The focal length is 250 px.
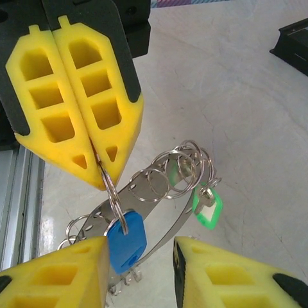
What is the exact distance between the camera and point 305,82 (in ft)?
1.387

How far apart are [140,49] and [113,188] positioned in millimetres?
93

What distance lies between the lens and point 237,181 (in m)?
0.312

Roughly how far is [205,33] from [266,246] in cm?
41.5

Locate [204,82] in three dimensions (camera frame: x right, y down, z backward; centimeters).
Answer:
(8.2, -11.7, -41.9)

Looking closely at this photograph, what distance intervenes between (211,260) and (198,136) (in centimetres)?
28.8

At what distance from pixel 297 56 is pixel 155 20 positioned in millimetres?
284

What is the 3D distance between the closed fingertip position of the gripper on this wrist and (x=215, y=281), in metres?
0.030

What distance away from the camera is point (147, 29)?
5.56 inches

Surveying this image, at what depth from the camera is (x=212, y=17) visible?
0.545 m

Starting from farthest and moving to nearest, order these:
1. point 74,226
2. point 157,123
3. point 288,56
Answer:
1. point 288,56
2. point 157,123
3. point 74,226

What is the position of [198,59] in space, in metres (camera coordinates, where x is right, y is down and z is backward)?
(0.079, -0.169, -0.456)

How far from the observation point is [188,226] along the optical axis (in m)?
0.278

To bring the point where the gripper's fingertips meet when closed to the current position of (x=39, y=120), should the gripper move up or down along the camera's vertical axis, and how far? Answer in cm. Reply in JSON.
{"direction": "up", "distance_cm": 4.7}

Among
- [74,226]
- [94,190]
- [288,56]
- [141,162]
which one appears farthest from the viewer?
[288,56]

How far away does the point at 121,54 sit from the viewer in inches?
3.73

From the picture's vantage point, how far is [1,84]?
0.282ft

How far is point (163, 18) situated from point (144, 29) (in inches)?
18.15

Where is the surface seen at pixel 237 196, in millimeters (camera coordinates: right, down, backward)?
(97, 49, -300)

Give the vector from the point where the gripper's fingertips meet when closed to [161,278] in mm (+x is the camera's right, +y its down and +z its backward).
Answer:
(12, 87, -153)

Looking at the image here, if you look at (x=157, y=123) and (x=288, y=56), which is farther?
(x=288, y=56)

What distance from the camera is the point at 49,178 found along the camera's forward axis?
30.7 centimetres

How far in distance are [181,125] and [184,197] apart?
114 mm

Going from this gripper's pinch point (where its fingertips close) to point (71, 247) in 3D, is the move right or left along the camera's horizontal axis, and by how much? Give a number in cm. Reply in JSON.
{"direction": "left", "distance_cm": 2.2}

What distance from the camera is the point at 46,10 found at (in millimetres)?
90

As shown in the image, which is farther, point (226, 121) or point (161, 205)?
point (226, 121)

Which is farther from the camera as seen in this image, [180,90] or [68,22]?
[180,90]
